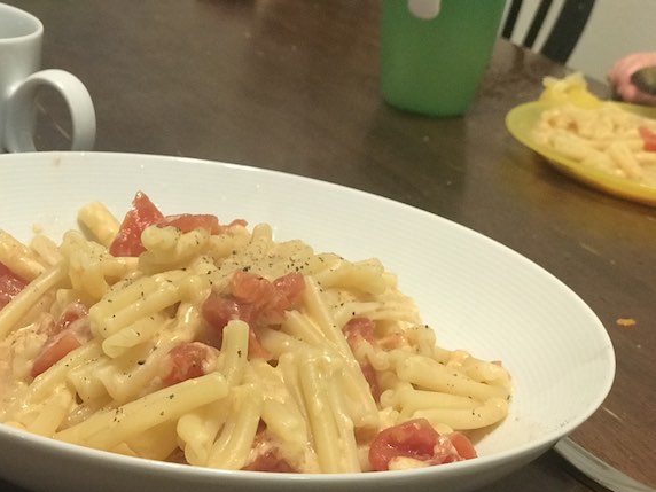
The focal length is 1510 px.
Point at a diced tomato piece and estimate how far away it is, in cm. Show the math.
Position in the image: (418, 445)
Edges: (369, 445), (471, 445)
Apparent span = 471 - 369 = 102 px
Actual span ≈ 2.7 cm
Distance from the camera = focal length · actual span / apparent span = 1510 · 2.7 / 102 = 40.0 cm
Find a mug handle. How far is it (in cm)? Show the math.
Position in the image: (26, 110)
Edges: (5, 119), (93, 103)
Apparent span = √((93 - 5)² + (119 - 103)²) = 89 px
Actual span ≈ 3.2 cm
Distance from the camera = focal length · actual span / apparent span = 1510 · 3.2 / 89 = 54.3 cm
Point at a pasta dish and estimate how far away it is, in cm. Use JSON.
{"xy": [202, 349], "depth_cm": 41.2}
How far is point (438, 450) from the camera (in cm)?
39.9
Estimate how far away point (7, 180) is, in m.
0.495
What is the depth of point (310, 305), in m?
0.439
